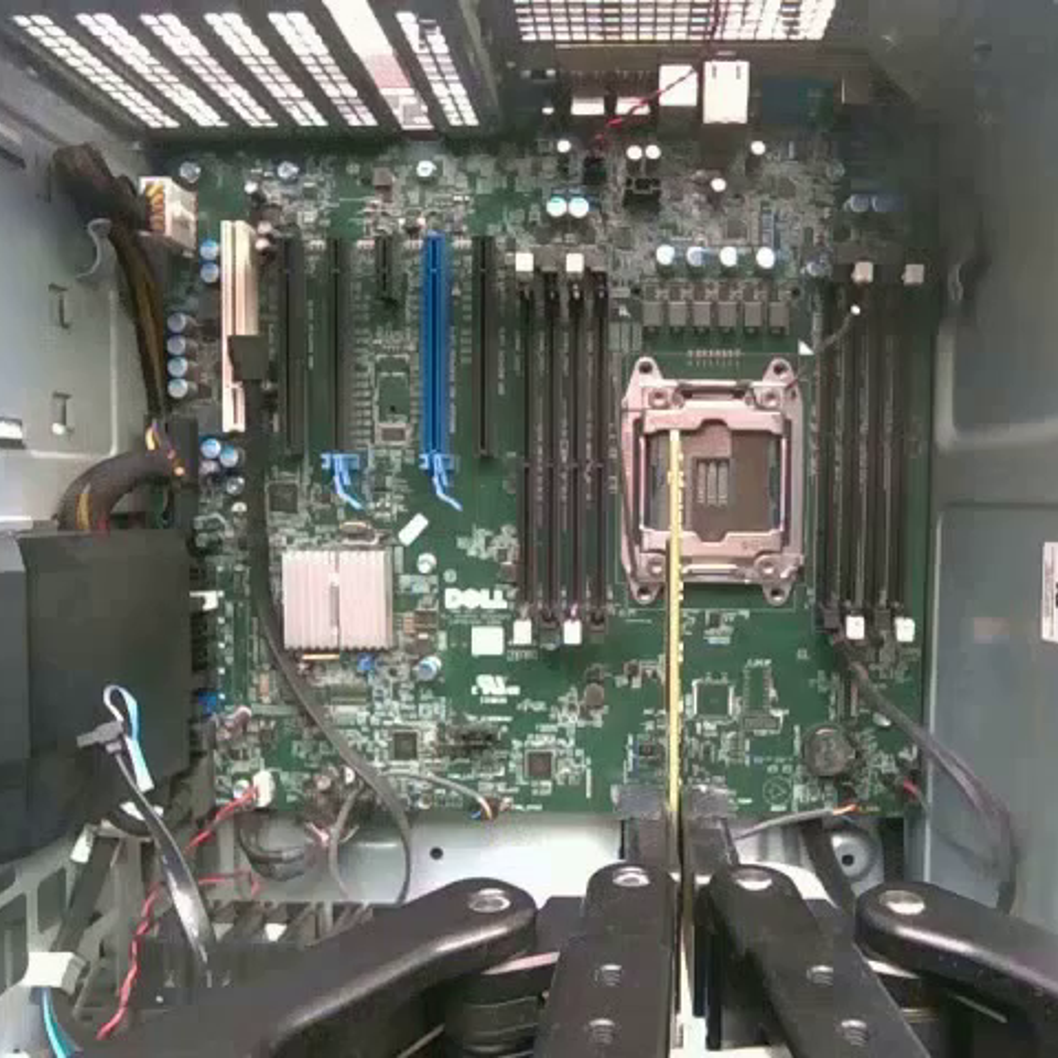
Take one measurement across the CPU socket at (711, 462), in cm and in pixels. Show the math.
Actual size ≈ 8.4 cm
Edge pixels: (711, 380), (711, 583)
Size in the image = 583 - 380 = 203 px
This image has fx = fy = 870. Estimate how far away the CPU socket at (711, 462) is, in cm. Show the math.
Depth = focal length · actual size / size in the image = 870 · 8.4 / 203 = 36.0 cm
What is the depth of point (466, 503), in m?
0.365
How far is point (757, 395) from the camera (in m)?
0.360
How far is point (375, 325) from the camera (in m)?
0.361
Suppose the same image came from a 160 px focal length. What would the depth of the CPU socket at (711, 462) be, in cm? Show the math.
Depth = focal length · actual size / size in the image = 160 · 8.4 / 203 = 6.6 cm
